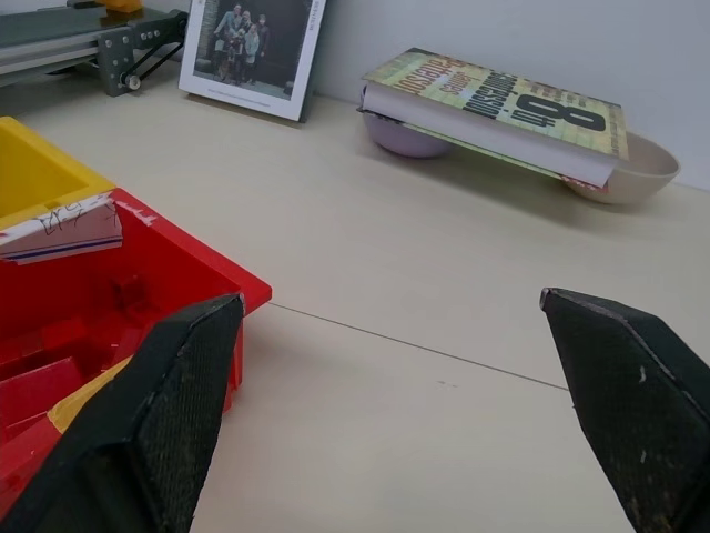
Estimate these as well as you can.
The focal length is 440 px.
[request] Depth of the spot at x=572, y=153 from the viewer (millimeters)? No need to be exact.
[reply] Roughly 414 mm.
[request] Does the spot at x=144, y=44 appear closer to the camera than the spot at x=188, y=324 in this picture?
[reply] no
[request] How far is the spot at x=78, y=192 from me, looking through this camera (millimeters)? No need to be exact.
[reply] The camera is 239 mm from the spot at x=78, y=192.
[request] Hey, which is nearer the camera, the spot at x=575, y=220 or the spot at x=110, y=400?
[reply] Closer: the spot at x=110, y=400
